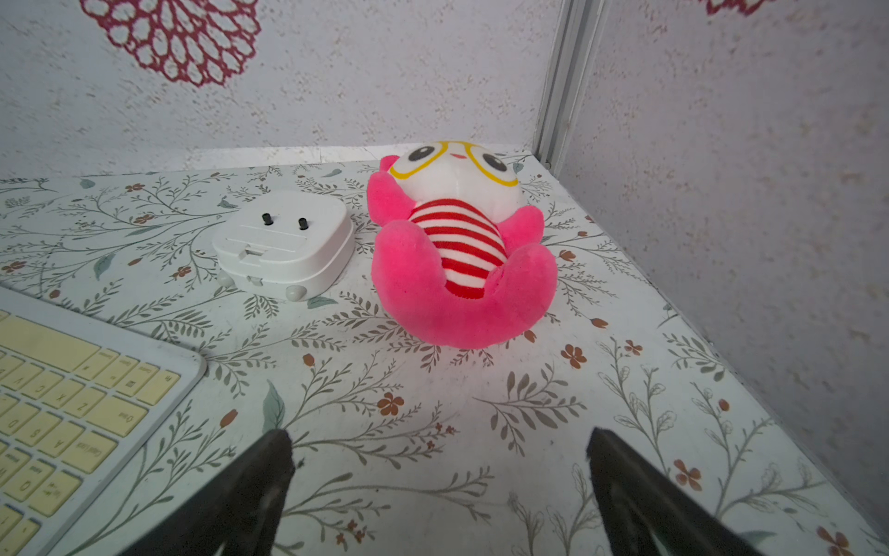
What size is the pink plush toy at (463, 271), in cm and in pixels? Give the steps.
Actual span: about 15.5 cm
Opposite edges: (429, 143), (484, 346)
Span in the image = sqrt((484 - 429)^2 + (346 - 143)^2) = 210 px
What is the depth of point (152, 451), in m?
0.167
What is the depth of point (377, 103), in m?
0.432
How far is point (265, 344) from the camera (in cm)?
21.6
